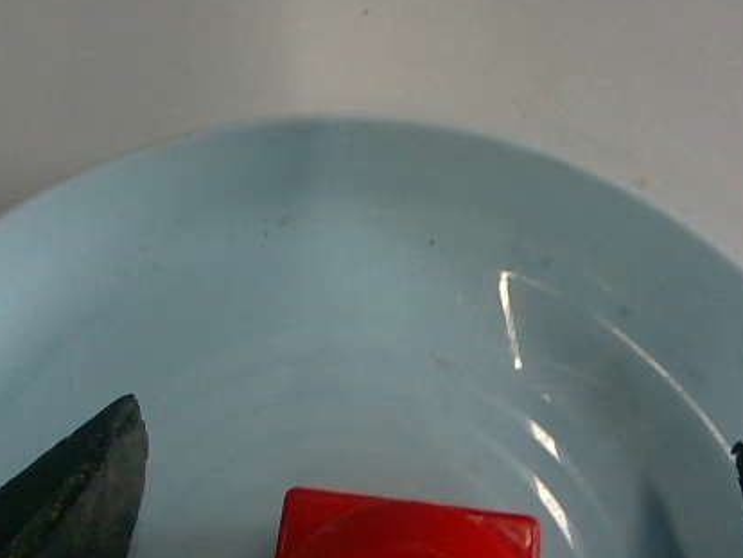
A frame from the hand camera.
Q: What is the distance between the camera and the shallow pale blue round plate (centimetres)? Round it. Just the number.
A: 13
